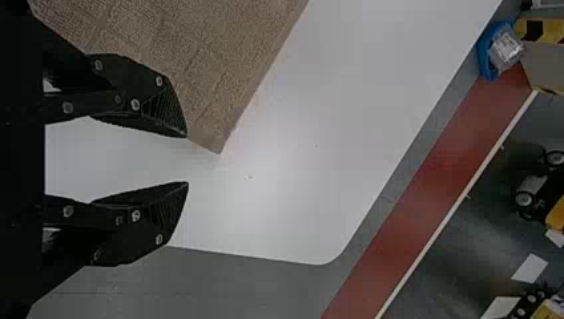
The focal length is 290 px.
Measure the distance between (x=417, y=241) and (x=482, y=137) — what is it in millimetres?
1004

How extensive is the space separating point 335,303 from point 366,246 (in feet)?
1.777

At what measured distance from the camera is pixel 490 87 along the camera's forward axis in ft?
6.621

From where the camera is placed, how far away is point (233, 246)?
0.340 m

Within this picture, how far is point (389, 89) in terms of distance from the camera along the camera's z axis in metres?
0.363

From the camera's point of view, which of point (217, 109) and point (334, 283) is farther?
point (334, 283)

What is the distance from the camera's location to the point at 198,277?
140.6 cm

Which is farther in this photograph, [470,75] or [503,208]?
[503,208]

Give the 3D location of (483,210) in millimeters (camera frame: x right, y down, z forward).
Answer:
(2058, 547, 2988)

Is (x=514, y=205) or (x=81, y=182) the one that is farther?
(x=514, y=205)

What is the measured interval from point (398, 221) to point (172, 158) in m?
2.178

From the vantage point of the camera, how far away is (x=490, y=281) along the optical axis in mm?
4401

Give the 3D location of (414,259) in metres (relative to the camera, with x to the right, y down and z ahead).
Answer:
(1.173, 0.932, 2.631)

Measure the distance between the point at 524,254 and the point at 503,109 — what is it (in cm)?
390.8

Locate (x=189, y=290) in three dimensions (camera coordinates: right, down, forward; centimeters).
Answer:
(-47.6, 65.1, 141.3)

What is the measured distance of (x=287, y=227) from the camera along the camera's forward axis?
373 mm

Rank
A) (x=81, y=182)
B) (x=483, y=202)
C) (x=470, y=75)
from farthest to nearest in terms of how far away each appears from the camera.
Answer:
(x=483, y=202) > (x=470, y=75) > (x=81, y=182)

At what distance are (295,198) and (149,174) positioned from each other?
17.3 centimetres

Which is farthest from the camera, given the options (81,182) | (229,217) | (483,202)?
(483,202)

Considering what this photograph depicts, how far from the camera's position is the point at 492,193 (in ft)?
9.604

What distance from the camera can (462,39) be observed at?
389 millimetres

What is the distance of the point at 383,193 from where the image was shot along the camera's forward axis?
75.25 inches

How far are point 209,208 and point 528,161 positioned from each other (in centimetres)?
384.0
